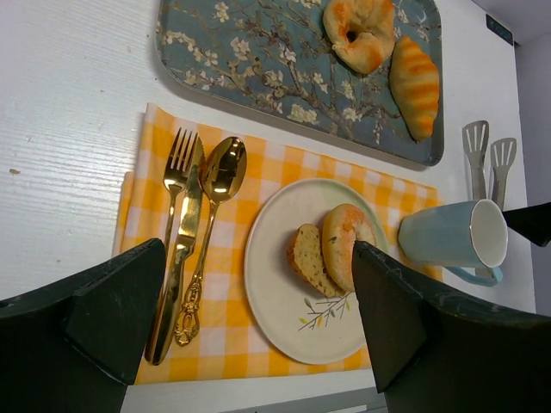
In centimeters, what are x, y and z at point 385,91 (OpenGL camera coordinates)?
(17.1, 17.4, -49.5)

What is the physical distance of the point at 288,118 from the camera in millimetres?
390

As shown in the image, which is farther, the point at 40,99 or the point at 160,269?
the point at 40,99

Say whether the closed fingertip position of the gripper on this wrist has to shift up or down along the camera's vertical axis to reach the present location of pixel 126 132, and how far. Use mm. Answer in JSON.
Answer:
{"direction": "up", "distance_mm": 89}

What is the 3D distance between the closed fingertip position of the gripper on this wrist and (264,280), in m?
0.21

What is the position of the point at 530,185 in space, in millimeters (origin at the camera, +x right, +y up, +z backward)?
(572, 53, -730)

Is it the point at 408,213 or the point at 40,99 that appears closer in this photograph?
the point at 40,99

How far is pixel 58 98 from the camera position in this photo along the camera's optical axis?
0.946 feet

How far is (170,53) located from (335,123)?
21.6cm

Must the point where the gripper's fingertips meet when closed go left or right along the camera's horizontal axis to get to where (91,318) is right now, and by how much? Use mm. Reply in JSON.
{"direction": "left", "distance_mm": 41}

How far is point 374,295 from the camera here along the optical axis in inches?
4.64

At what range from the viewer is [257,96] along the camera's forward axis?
1.260 ft

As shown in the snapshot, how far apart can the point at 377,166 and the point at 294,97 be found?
0.517ft

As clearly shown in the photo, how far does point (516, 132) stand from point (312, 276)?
642 mm

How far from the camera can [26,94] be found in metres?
0.28

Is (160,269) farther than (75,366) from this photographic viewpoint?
Yes

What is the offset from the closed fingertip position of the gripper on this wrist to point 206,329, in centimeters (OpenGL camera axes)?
(-5.5, -9.8, -17.3)

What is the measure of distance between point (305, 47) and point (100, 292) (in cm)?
41.5

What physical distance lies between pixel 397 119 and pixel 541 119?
0.48 meters

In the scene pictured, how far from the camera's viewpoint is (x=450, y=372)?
69 mm

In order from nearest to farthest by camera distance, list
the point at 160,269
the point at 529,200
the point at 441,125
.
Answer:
the point at 160,269 < the point at 441,125 < the point at 529,200

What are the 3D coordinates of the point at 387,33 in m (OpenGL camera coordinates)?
(0.158, 0.234, -0.446)

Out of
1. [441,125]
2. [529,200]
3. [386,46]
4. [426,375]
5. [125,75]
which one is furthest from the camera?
[529,200]

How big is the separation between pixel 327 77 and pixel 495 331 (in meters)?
0.43

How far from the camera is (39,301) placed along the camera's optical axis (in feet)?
0.25

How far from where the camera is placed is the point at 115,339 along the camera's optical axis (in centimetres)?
10.2

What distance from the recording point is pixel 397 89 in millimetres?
492
